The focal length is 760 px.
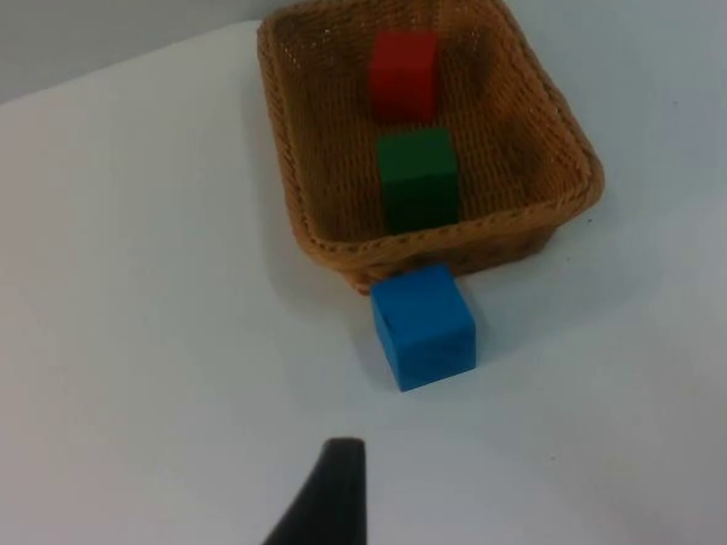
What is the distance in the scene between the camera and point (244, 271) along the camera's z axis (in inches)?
21.04

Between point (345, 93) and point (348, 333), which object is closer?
point (348, 333)

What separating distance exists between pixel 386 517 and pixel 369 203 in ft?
0.758

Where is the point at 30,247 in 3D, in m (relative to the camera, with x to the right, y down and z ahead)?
(-0.249, -0.018, 0.573)

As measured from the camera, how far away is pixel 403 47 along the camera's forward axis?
58.1 centimetres

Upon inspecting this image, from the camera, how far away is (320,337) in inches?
19.30

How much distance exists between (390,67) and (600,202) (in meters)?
0.183

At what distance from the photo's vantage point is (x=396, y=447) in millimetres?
434

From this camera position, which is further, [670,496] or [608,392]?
[608,392]

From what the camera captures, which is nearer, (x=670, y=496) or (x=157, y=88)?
(x=670, y=496)

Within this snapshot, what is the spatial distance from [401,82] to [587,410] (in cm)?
28.1

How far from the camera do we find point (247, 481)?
0.431 m

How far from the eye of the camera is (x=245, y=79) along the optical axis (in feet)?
2.239

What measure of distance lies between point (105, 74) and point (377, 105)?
28.0cm

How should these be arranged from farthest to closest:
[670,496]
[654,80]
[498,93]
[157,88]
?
[157,88] > [654,80] > [498,93] > [670,496]

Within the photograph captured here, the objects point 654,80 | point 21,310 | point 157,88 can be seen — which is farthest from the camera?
point 157,88

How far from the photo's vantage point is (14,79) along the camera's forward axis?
2.256ft

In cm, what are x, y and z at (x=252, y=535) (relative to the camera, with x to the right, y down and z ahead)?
(-6.0, 14.2, 41.1)

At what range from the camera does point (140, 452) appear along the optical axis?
45.1 cm

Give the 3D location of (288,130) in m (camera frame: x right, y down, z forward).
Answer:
(-0.052, -0.099, 0.529)

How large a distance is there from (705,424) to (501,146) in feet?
0.812

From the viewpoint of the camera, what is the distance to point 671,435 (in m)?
0.421

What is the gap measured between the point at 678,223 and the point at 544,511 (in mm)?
232
